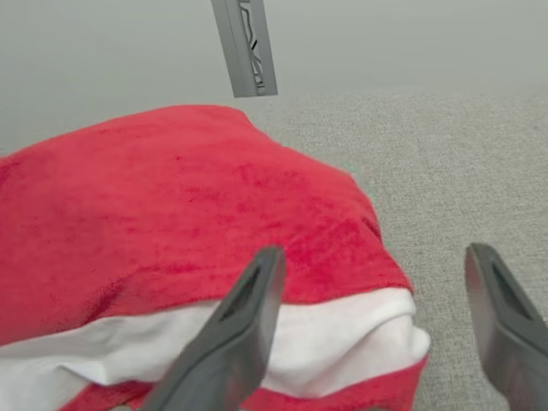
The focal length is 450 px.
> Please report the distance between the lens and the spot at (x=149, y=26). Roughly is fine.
Depth: 63 centimeters.
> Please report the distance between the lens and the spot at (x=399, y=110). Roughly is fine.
Depth: 34 centimeters.
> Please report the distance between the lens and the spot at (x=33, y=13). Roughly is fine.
Depth: 63 centimeters.
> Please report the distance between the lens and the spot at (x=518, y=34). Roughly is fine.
Depth: 58 centimeters.
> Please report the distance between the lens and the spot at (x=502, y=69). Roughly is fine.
Depth: 61 centimeters.
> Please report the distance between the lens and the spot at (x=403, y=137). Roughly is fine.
Depth: 30 centimeters.
